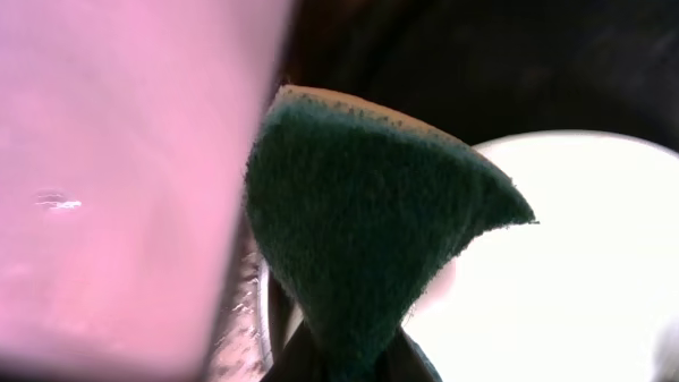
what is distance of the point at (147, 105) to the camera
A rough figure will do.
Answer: Approximately 129 millimetres.
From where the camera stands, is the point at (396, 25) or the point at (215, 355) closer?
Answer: The point at (396, 25) is the nearer one.
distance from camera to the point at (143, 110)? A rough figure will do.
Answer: The camera is 129 millimetres from the point at (143, 110).
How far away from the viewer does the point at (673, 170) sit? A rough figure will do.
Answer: Roughly 133 millimetres.
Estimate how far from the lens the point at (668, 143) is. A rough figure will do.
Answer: It's about 131 millimetres away.
